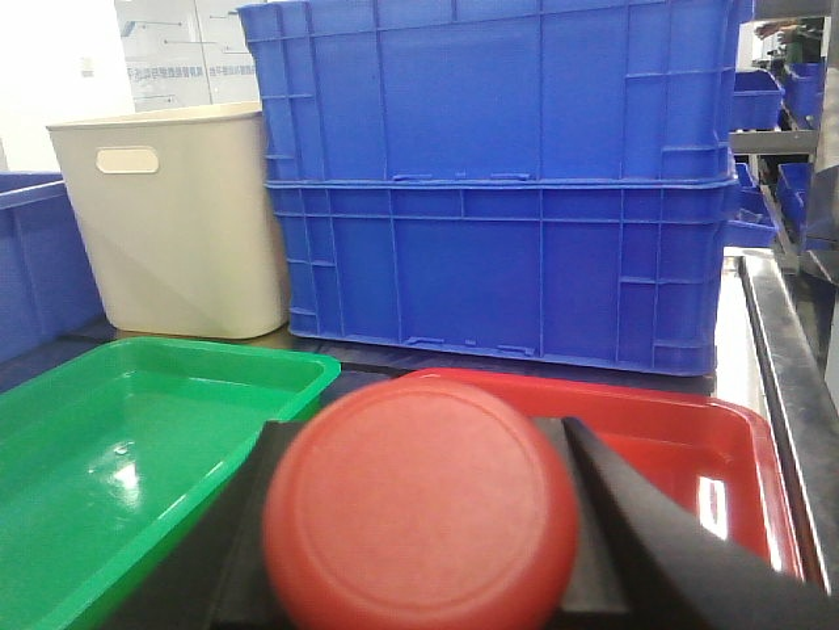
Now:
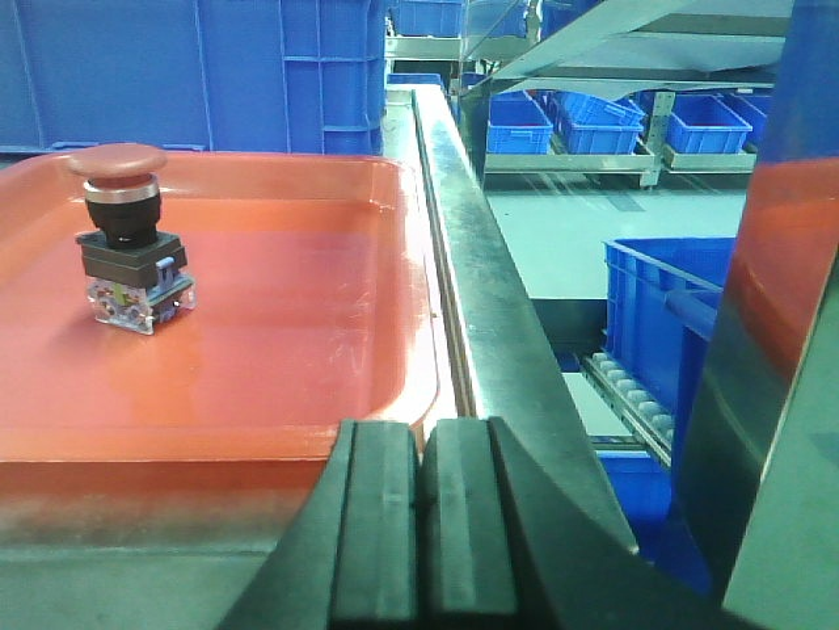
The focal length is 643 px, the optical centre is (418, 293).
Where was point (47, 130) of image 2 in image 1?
[405, 328]
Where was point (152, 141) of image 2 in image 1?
[489, 342]
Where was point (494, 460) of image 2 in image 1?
on the gripper
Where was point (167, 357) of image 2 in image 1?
out of view
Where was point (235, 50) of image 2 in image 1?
[573, 271]
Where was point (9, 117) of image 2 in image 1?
[377, 316]
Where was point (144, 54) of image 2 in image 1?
[491, 272]
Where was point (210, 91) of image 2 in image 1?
[545, 304]
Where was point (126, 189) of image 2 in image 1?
hidden
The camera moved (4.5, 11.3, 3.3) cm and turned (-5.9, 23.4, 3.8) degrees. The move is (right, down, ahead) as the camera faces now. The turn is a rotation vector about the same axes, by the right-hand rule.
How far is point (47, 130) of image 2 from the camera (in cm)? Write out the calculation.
In image 1: (405, 328)
Lens distortion: small
With the camera's turn undone = (405, 328) rotated by (5.9, -23.4, -3.8) degrees = (125, 271)
Parallax in y = 271 - 130 = 141 px
Pixels from centre = 271 - 293 = -22 px
Depth = (focal length × move down - pixels from centre × move ahead) / parallax = (643 × 11.3 - (-22) × 3.3) / 141 = (7265.9 - (-72.6)) / 141 = 7338.5 / 141 = 52.0 cm
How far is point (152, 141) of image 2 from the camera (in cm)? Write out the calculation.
In image 1: (489, 342)
Lens distortion: small
With the camera's turn undone = (489, 342) rotated by (5.9, -23.4, -3.8) degrees = (221, 279)
Parallax in y = 279 - 141 = 138 px
Pixels from centre = 279 - 293 = -14 px
Depth = (focal length × move down - pixels from centre × move ahead) / parallax = (643 × 11.3 - (-14) × 3.3) / 138 = (7265.9 - (-46.2)) / 138 = 7312.1 / 138 = 53.0 cm
